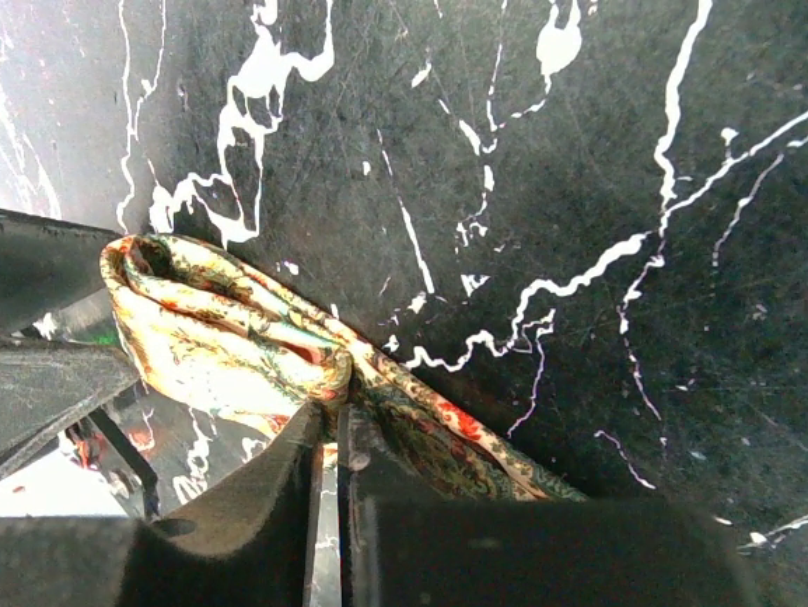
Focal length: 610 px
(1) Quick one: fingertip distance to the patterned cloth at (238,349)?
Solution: 2.7 cm
